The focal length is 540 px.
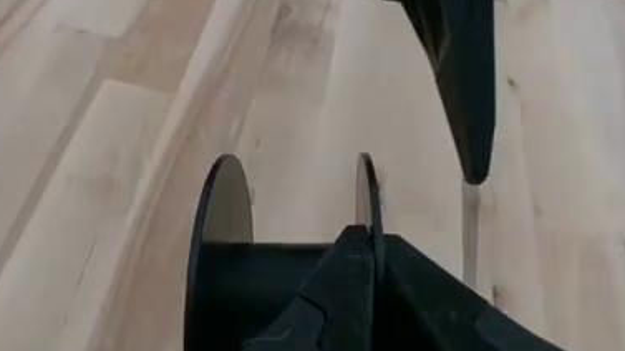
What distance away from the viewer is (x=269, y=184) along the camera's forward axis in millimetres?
300

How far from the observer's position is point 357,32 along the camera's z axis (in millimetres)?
381

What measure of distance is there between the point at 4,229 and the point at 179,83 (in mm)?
127

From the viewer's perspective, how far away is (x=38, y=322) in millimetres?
241

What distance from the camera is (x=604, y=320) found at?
284 mm

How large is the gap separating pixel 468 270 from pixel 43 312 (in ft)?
0.686

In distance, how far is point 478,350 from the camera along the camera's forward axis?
62mm

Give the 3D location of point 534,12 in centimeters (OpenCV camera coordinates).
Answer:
(18.1, -13.3, 42.8)

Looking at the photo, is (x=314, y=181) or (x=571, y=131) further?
(x=571, y=131)

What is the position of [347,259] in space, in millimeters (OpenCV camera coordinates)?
(6, 14, 90)

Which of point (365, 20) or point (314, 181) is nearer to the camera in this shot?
point (314, 181)

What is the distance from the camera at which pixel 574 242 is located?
1.013 ft

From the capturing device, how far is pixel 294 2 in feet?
1.275

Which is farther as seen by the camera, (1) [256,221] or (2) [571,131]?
(2) [571,131]

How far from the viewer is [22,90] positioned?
0.308m

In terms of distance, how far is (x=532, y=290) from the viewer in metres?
0.287

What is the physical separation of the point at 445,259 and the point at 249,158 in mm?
122

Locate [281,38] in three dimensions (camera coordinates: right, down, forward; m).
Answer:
(-0.021, -0.094, 0.365)

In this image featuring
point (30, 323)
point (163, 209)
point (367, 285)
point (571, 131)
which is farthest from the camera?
point (571, 131)

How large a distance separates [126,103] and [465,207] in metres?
0.206

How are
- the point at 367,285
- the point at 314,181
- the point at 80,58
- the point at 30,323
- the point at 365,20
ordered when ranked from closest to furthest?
the point at 367,285
the point at 30,323
the point at 314,181
the point at 80,58
the point at 365,20

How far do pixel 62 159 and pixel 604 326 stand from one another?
0.989 ft

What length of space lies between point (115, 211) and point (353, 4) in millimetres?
232
